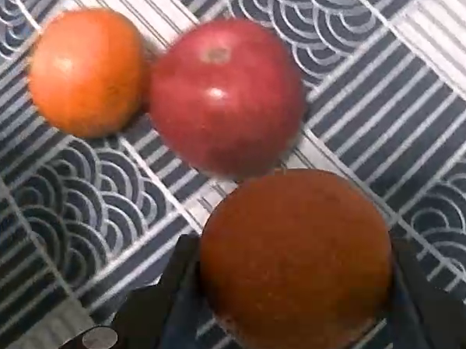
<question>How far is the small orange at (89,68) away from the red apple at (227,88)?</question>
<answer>7.2cm</answer>
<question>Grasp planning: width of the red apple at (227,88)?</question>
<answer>6.7cm</answer>
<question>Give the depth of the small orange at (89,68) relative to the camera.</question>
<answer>20.5cm</answer>
